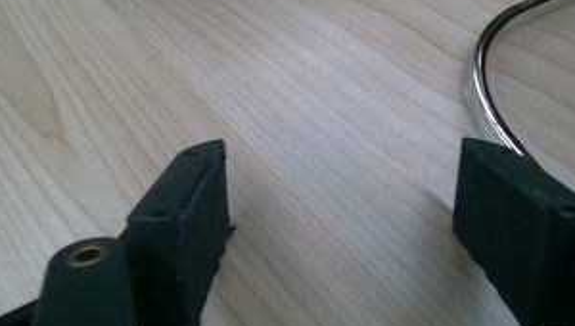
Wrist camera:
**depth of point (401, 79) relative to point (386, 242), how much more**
2.3 centimeters

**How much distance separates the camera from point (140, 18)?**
14.5 centimeters

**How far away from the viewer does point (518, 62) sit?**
12.8 centimeters

